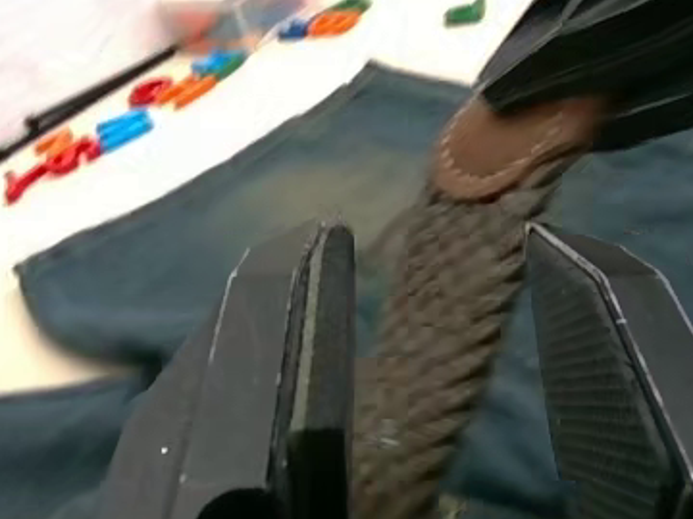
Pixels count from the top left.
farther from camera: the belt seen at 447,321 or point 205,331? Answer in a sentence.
That's the belt seen at 447,321.
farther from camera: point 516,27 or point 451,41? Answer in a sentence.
That's point 451,41.
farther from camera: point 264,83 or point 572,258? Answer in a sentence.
That's point 264,83.
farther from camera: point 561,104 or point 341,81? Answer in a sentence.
That's point 341,81.
